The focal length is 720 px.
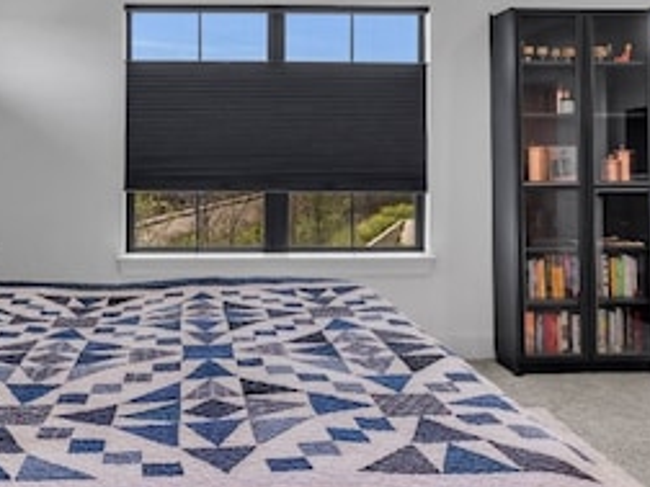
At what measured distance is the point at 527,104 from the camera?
414 cm

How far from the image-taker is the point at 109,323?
2.27 meters

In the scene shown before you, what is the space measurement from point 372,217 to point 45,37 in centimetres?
218

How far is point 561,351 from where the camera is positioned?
13.9 feet

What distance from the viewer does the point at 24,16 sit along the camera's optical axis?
372cm

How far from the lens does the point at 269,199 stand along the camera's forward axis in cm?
424

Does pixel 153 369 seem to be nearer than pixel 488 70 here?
Yes

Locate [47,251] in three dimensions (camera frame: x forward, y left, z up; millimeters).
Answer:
(3934, 1593, -39)

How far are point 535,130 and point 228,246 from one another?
187 centimetres

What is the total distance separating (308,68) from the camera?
4.07m

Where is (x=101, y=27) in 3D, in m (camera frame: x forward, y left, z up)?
(3.80, 1.27, 1.23)

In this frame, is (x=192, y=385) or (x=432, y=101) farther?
(x=432, y=101)

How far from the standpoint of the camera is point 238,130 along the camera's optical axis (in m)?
4.03

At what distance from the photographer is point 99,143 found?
390 cm

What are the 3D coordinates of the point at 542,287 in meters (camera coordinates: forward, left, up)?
(4.23, -1.17, -0.21)

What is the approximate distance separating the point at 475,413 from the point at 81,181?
9.66 feet

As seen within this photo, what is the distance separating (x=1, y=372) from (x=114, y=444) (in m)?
0.56

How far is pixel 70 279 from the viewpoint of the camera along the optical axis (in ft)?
13.1

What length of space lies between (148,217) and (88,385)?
2.55m

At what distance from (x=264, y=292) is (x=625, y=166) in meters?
2.52
